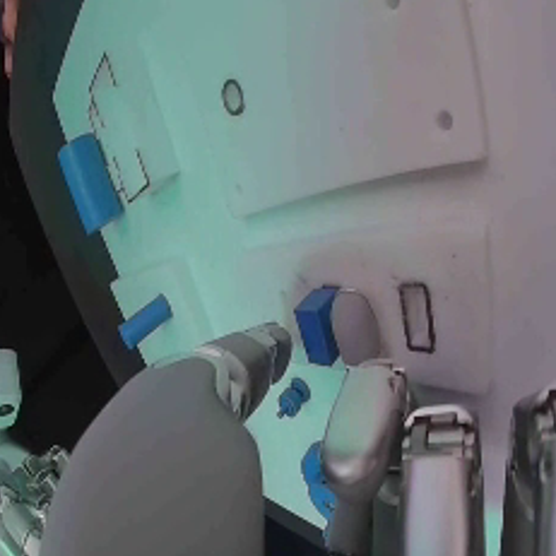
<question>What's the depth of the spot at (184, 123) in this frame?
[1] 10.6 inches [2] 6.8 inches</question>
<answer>[2] 6.8 inches</answer>
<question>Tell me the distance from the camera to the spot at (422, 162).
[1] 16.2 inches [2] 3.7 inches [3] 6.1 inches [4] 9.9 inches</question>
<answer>[2] 3.7 inches</answer>
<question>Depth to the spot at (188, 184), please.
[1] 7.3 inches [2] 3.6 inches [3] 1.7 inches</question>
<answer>[1] 7.3 inches</answer>
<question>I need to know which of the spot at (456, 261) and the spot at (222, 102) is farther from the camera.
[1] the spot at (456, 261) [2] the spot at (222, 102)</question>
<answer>[2] the spot at (222, 102)</answer>
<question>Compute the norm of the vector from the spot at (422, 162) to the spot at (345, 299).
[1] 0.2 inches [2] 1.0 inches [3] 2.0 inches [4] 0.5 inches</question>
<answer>[3] 2.0 inches</answer>
